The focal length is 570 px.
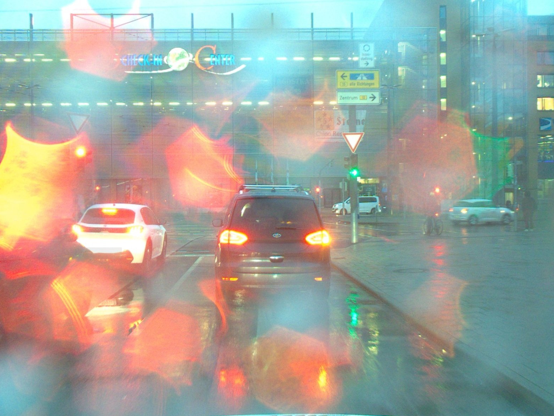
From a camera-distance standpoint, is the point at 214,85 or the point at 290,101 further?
the point at 214,85

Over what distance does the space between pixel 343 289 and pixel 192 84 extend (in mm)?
70444

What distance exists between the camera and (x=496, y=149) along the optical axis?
38751 millimetres

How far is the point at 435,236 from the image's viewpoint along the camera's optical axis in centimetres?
2106

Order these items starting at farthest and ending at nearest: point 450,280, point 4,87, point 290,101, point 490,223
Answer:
point 4,87 > point 490,223 > point 290,101 > point 450,280

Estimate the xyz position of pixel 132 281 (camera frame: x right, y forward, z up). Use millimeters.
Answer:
(-3034, 12028, -1467)

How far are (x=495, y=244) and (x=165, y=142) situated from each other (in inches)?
2471

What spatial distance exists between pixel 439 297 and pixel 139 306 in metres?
6.32

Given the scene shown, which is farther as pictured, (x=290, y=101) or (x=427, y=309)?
(x=290, y=101)

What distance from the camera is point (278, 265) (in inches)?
324

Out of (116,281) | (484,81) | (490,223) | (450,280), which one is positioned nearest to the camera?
(450,280)

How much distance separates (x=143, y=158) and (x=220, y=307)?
6998 centimetres

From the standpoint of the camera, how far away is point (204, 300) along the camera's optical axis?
8101mm

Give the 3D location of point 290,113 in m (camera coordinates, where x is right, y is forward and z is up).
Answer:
(0.52, 21.52, 3.40)

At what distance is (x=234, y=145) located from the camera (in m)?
75.7

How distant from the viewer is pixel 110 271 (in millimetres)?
11923

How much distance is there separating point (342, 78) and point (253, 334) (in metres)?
14.9

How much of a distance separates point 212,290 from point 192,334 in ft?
2.17

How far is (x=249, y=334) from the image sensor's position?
8053 millimetres

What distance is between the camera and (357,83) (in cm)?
2125

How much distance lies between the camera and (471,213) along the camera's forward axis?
33.7 meters

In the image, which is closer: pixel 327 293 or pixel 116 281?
pixel 327 293

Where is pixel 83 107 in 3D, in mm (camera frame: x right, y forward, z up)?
(-6826, 20047, 3380)
